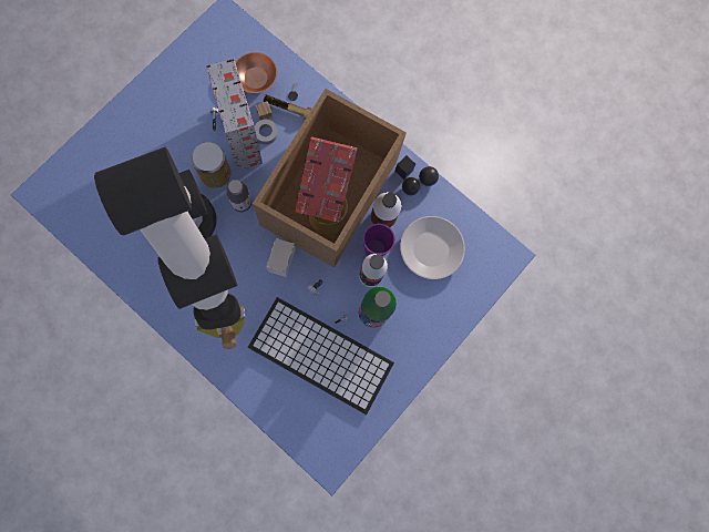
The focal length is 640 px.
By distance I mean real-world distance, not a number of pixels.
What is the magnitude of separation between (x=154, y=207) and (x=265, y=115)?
67.3 centimetres

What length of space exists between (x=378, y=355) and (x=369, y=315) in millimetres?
156

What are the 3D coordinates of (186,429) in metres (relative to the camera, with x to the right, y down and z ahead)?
(-0.583, 0.568, 2.214)

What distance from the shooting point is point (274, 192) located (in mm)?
1393

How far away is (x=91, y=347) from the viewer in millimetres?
2252

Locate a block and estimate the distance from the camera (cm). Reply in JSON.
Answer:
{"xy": [280, 257], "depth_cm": 141.0}

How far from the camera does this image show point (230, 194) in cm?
139.7

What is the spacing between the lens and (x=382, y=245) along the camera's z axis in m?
1.487

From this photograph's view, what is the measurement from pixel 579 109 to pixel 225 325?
188.1cm

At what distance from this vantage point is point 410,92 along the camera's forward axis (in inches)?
99.15

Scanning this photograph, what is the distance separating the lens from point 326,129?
5.048ft

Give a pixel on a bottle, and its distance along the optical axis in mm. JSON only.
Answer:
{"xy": [386, 210], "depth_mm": 1382}

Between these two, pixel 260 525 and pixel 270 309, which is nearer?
pixel 270 309

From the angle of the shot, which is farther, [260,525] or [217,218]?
[260,525]

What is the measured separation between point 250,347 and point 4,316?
4.335 ft

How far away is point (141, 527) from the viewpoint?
2.142 meters

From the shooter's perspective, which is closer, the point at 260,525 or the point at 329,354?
the point at 329,354

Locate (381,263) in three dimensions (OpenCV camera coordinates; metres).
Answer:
(0.055, -0.006, 1.318)

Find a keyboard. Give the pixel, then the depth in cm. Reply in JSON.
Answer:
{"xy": [321, 355], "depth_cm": 141.9}

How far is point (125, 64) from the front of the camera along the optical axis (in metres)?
2.475
